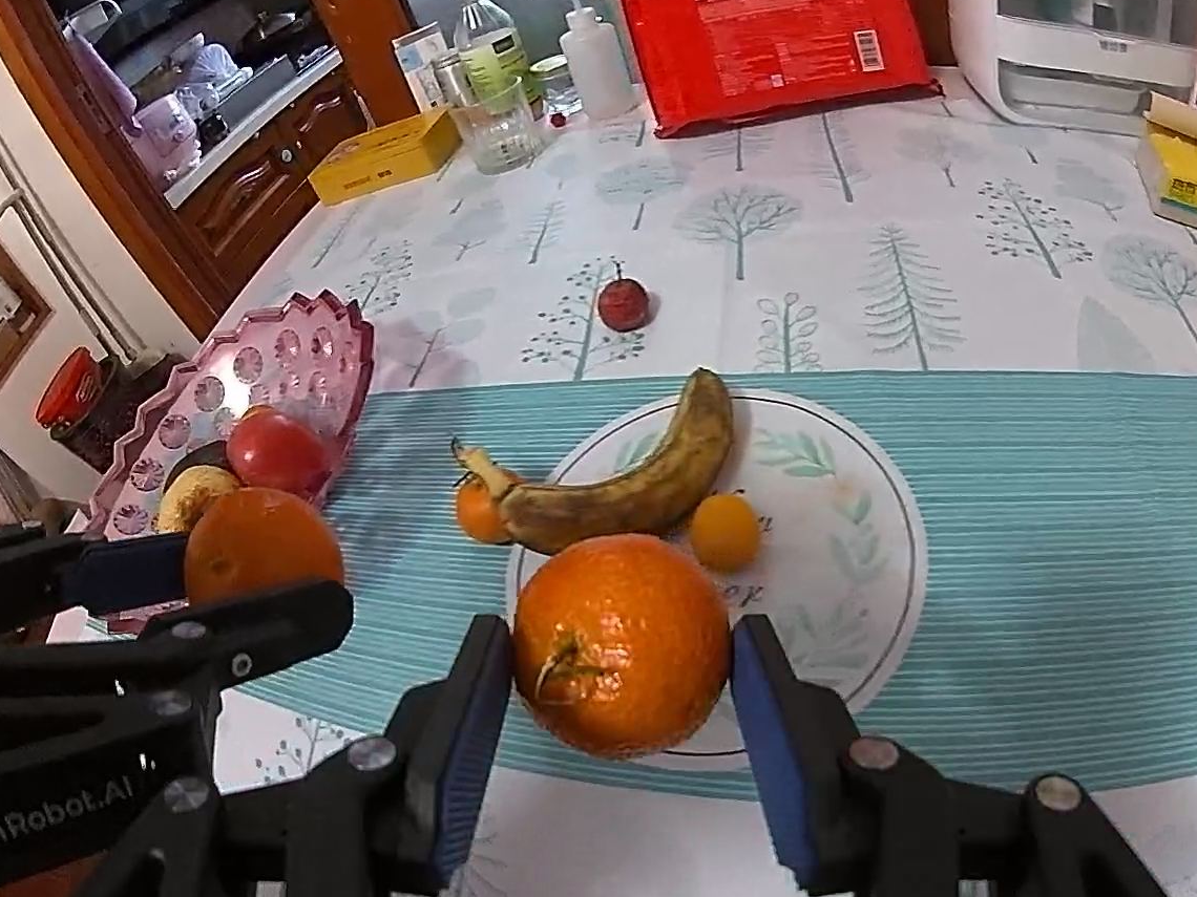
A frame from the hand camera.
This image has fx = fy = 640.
Is more or less of the pink fruit bowl seen at 299,359 found on the photo's right half than on its left half? Return JSON.
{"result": "less"}
If a background remover erased everything farther away than the nearer of the tangerine seen at 620,628 and the apple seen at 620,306, would the tangerine seen at 620,628 be erased? Return JSON.
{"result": "no"}
Assuming the apple and the tangerine seen at 620,628 were identical in real size, which would cover fewer pixels, the apple or the tangerine seen at 620,628? Return JSON.
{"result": "the apple"}
